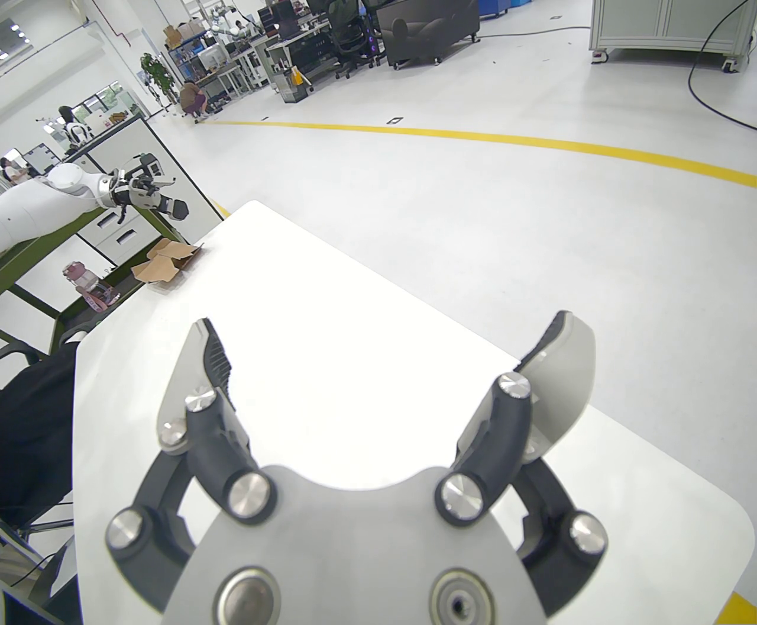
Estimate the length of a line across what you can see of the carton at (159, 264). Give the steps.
Physical size ~ 12.5 cm
Edge pixels: (143, 281), (181, 243)
Size in pixels = sqrt((181 - 143)**2 + (281 - 243)**2) = 54 px
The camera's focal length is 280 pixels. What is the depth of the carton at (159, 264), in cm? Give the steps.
Distance = focal length * physical size / size in pixels = 280 * 12.5 / 54 = 64.8 cm
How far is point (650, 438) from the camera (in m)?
0.65
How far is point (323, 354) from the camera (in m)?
0.40
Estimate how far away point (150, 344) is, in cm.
54.5
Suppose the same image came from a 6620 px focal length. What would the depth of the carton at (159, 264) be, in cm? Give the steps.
Distance = focal length * physical size / size in pixels = 6620 * 12.5 / 54 = 1532.4 cm
